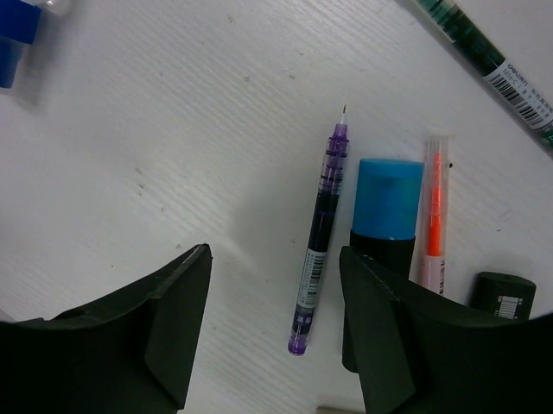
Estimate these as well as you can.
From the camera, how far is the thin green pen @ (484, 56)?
12.9 centimetres
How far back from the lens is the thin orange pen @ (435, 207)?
14.7 centimetres
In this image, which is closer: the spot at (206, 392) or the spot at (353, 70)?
the spot at (353, 70)
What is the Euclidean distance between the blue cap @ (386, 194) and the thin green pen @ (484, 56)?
6.4 centimetres
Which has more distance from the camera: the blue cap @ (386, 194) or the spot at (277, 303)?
the spot at (277, 303)
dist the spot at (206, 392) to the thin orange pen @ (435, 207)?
15.9 centimetres
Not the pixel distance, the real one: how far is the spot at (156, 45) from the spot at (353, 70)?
8.7 centimetres
